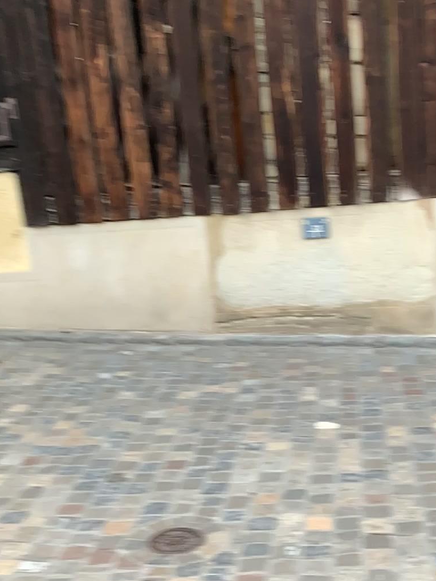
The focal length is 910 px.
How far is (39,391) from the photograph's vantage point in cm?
466

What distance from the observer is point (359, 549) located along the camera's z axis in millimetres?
2789

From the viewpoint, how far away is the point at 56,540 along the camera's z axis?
10.0ft

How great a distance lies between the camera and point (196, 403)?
4335 millimetres

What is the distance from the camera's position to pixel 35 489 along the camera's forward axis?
11.5ft

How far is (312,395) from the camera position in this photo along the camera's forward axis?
434 cm

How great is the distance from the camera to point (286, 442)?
12.3 feet

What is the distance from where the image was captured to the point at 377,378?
4.52 meters

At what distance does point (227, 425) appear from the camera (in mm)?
4023
